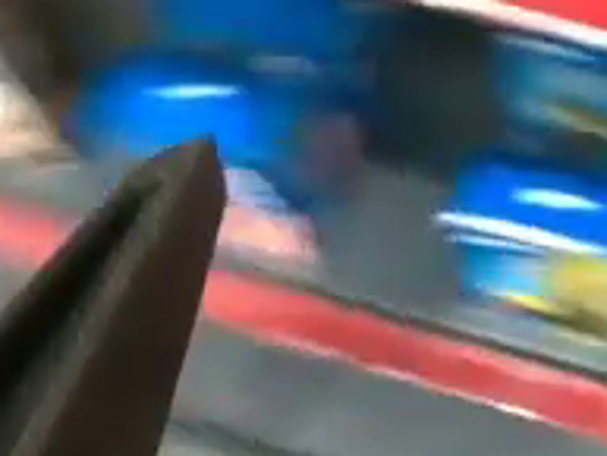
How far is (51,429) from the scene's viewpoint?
0.088 metres

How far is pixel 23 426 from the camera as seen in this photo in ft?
0.304

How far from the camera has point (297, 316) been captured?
25.26 inches

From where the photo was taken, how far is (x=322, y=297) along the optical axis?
2.048ft

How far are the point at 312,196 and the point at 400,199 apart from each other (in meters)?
0.059

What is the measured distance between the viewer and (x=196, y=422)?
1.038 m

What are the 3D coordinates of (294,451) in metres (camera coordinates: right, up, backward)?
(-0.004, -0.205, -0.977)

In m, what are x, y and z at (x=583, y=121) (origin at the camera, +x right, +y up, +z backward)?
(0.155, 0.059, -0.555)

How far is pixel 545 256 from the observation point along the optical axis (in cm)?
49.0

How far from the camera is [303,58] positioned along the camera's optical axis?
551 millimetres

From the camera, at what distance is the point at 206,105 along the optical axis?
546 millimetres

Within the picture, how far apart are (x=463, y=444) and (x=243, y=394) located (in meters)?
0.215

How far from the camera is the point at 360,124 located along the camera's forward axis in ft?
2.092

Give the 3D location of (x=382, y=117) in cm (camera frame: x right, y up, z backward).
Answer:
(5.2, 7.0, -65.8)
